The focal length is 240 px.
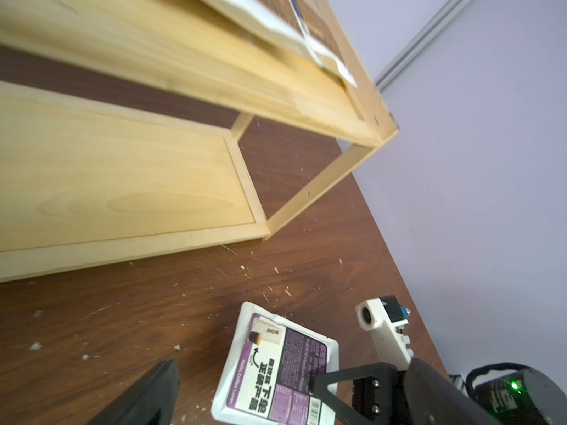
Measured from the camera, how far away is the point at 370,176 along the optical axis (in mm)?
674

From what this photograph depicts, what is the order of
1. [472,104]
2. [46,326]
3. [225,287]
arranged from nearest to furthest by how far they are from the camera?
[46,326] → [225,287] → [472,104]

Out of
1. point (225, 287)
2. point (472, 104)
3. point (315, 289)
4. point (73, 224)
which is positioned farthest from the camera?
point (472, 104)

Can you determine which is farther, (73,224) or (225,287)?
(225,287)

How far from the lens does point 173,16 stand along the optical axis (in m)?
0.102

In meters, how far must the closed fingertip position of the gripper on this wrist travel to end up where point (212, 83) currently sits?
0.113

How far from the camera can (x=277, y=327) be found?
0.236 meters

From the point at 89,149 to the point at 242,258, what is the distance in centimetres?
19.8

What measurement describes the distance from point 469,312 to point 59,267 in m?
0.712

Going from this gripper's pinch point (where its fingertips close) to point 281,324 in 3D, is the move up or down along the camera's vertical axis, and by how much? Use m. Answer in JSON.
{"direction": "down", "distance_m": 0.053}

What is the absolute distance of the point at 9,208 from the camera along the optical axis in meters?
0.192

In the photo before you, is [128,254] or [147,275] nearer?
[128,254]

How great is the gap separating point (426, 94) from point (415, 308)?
1.594 feet

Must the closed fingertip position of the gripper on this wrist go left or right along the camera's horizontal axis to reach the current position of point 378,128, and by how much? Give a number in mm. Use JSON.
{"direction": "right", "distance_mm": 81}

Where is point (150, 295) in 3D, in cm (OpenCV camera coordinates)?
(-13.5, 8.0, 24.0)

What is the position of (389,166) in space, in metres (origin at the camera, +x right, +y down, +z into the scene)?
(0.286, -0.113, 0.642)

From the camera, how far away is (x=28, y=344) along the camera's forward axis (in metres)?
0.177

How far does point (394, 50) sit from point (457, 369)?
29.29 inches

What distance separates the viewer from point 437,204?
0.570 m

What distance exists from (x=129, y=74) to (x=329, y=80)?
0.148m

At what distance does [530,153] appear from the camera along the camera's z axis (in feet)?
1.544

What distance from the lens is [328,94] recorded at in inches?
7.02

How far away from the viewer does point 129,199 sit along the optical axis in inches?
9.84

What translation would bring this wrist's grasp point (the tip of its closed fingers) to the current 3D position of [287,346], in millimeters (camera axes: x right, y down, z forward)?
(3, 70, 141)

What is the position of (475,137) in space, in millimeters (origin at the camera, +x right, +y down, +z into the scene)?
(422, -153, 527)

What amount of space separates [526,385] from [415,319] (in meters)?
0.386

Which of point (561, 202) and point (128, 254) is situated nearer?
point (128, 254)
